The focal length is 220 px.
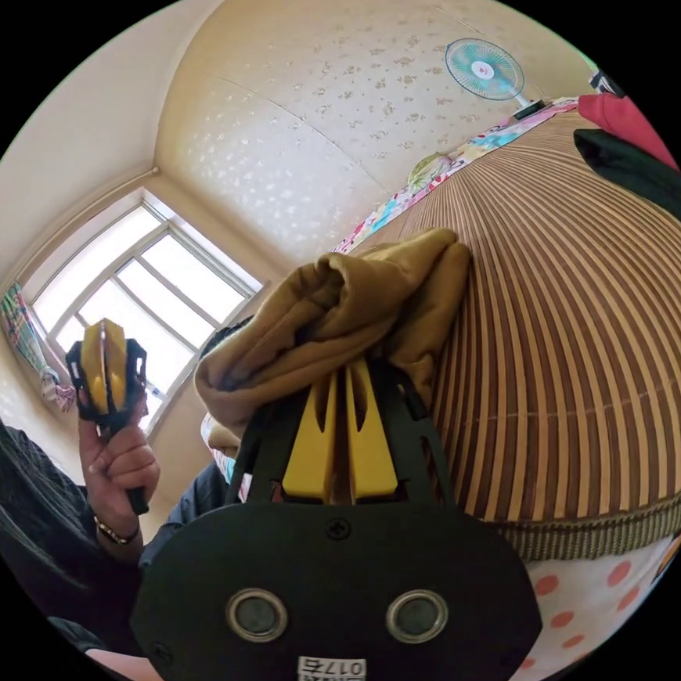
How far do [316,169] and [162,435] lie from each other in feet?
8.634

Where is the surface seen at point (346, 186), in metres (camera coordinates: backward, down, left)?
(-1.573, -1.266, -0.053)

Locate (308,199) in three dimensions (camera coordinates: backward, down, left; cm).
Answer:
(-175.0, -127.4, 28.3)

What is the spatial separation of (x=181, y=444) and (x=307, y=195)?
8.148 feet

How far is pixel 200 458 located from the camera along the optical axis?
1551mm

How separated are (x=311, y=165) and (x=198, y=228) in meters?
1.475

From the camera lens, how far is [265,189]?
1759 millimetres

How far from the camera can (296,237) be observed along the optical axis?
211.2cm

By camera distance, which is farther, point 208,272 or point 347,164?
point 208,272

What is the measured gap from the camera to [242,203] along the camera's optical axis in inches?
76.18

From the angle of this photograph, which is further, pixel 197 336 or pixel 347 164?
pixel 197 336

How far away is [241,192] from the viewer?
1.833 m

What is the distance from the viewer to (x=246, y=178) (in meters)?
1.698

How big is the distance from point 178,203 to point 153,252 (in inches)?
25.20

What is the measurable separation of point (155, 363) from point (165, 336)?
0.293 metres

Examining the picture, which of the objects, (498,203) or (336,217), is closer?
(498,203)

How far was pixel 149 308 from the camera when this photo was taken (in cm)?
172.4

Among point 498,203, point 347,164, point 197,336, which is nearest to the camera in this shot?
point 498,203

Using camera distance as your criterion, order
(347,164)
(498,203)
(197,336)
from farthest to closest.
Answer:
(197,336), (347,164), (498,203)

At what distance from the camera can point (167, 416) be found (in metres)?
1.517

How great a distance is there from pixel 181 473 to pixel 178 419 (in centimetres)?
50.1

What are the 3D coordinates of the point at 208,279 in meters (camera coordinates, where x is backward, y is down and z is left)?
(-2.181, -0.711, 1.482)

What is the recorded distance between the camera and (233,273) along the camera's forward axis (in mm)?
2302
